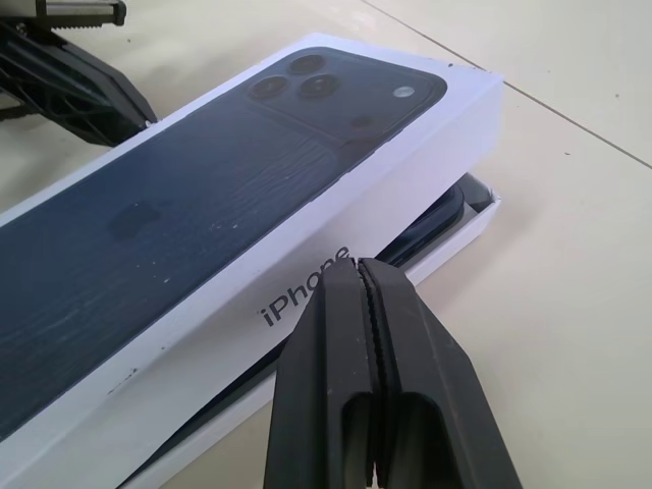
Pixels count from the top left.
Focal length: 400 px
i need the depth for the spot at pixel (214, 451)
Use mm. about 122 millimetres
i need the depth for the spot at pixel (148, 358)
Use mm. about 87 millimetres
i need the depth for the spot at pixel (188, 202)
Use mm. about 118 millimetres
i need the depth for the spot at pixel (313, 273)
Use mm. about 107 millimetres
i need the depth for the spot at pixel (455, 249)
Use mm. about 156 millimetres
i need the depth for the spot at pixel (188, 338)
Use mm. about 90 millimetres
